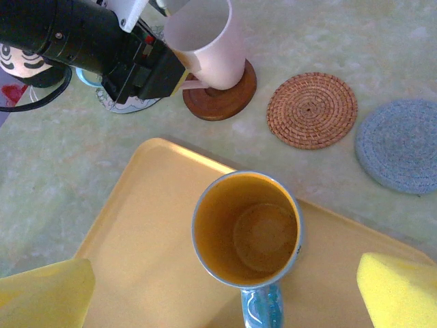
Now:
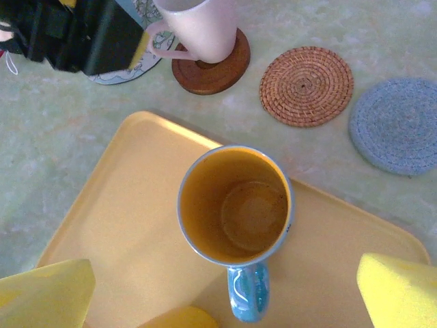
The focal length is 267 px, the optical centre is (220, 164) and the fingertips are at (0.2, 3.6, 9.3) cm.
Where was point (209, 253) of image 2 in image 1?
[223, 276]
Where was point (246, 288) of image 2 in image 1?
[260, 310]
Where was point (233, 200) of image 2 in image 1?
[245, 222]
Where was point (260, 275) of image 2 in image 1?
[274, 297]
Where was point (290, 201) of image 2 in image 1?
[299, 222]
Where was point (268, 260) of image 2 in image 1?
[281, 281]
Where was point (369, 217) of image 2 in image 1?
[380, 237]
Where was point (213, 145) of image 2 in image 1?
[224, 169]
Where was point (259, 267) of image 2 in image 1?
[272, 289]
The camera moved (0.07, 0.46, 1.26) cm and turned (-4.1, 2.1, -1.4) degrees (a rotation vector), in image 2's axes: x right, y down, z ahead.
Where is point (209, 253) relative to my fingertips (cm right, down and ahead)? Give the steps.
Match in image 1: (223, 276)
Lens distortion: small
With the camera's turn undone = (223, 276) rotated by (4.1, -2.1, 1.4) degrees = (211, 254)
Disparity in x = 211 - 209 = 2 px, too small to triangulate
Depth ~ 18.7 cm
Right of the camera = (x - centre x) * depth / focal length = (209 - 220) * 18.7 / 267 = -0.8 cm
Down from the camera = (y - centre y) * depth / focal length = (253 - 164) * 18.7 / 267 = 6.2 cm
From the fingertips = (right, down, depth) - fingertips = (-0.8, 6.2, 18.7) - (0.2, 3.6, 9.3) = (-1.0, 2.6, 9.4) cm
Is that point where the fingertips would close? no
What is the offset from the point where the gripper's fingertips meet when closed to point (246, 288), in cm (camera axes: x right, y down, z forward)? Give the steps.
Match in image 1: (260, 310)
Lens distortion: small
With the camera's turn undone = (260, 310) rotated by (4.1, -2.1, 1.4) degrees = (246, 286)
Disparity in y = 286 - 288 = -2 px, too small to triangulate
Depth ~ 18.1 cm
Right of the camera = (x - centre x) * depth / focal length = (246 - 220) * 18.1 / 267 = 1.8 cm
Down from the camera = (y - centre y) * depth / focal length = (288 - 164) * 18.1 / 267 = 8.4 cm
From the fingertips = (right, down, depth) - fingertips = (1.8, 8.4, 18.1) - (0.2, 3.6, 9.3) = (1.6, 4.8, 8.8) cm
Is that point where the fingertips would close? no
